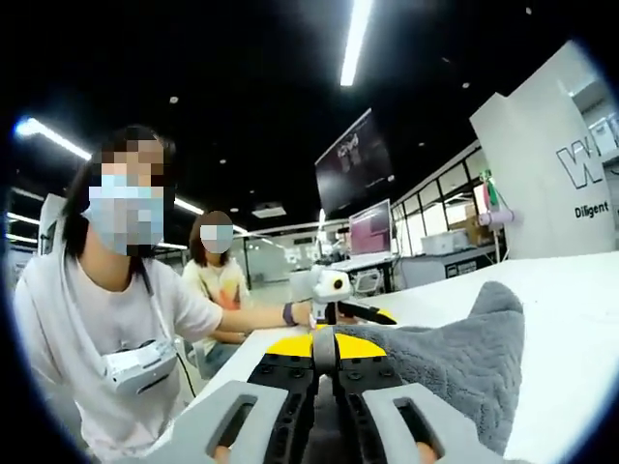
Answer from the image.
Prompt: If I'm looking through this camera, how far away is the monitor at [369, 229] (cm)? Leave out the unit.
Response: 96

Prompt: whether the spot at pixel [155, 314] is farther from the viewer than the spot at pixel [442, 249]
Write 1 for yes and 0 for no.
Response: 0

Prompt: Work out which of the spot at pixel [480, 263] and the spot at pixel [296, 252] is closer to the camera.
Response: spot at pixel [480, 263]

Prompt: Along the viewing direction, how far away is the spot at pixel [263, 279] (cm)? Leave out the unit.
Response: 516

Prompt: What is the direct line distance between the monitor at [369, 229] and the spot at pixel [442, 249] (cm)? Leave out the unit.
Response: 157

